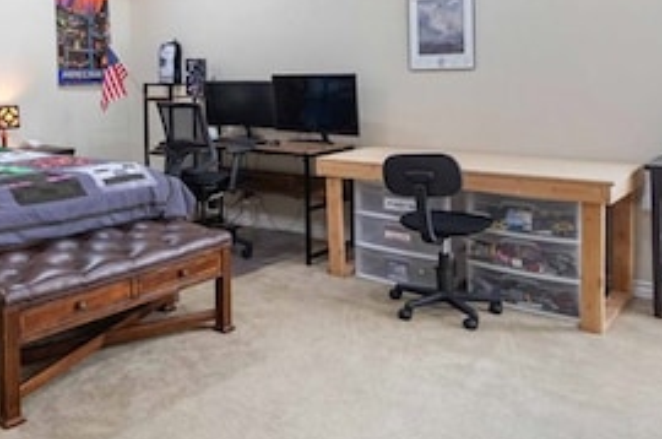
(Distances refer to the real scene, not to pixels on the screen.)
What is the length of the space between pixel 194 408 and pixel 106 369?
546 millimetres

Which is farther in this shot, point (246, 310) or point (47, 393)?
point (246, 310)

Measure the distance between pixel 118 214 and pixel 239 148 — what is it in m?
1.53

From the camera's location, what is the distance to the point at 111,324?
3260 millimetres

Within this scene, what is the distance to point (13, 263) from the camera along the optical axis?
276cm

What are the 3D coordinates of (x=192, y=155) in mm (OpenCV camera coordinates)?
(-1013, -467, 4849)

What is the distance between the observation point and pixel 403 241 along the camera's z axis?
14.2ft

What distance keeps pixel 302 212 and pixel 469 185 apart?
195 centimetres

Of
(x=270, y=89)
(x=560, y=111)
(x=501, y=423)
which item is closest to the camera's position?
(x=501, y=423)

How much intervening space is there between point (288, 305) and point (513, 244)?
1.29 meters

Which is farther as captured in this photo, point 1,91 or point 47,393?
point 1,91

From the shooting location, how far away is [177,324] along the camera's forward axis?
3.43m

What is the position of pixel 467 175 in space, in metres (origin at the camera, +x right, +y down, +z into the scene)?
(0.71, -0.26, 3.88)

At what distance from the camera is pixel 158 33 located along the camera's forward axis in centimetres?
608

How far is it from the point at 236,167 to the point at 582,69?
2.29m

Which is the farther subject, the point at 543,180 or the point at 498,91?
the point at 498,91

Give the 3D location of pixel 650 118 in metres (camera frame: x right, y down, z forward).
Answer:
(1.70, -0.58, 4.01)

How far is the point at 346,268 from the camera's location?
178 inches

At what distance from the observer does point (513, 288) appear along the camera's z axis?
407 centimetres

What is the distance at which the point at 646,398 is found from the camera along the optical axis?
118 inches

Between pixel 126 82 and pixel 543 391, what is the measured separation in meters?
4.70

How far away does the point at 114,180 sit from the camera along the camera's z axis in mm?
3476

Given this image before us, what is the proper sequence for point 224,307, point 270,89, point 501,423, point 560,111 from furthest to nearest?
point 270,89, point 560,111, point 224,307, point 501,423
